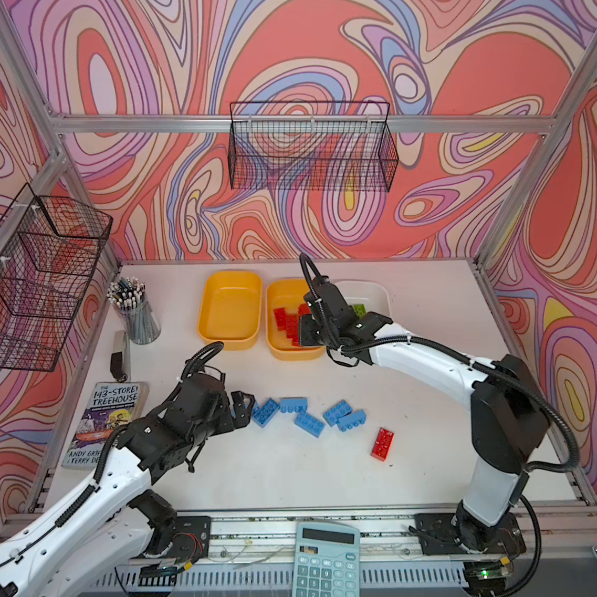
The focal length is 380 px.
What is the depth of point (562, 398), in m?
0.937
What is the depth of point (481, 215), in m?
1.171
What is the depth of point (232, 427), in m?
0.702
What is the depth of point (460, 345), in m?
1.043
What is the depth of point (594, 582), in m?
0.698
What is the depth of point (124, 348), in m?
1.007
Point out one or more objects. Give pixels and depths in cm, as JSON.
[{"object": "teal desk calculator", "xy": [327, 554], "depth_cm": 70.8}, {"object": "cup of pencils", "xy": [127, 296], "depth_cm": 91.5}]
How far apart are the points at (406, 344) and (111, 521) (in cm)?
53.4
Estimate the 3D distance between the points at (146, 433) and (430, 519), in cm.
58.4
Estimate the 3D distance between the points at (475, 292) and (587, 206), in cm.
39.4
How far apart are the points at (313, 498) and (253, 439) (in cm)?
18.2
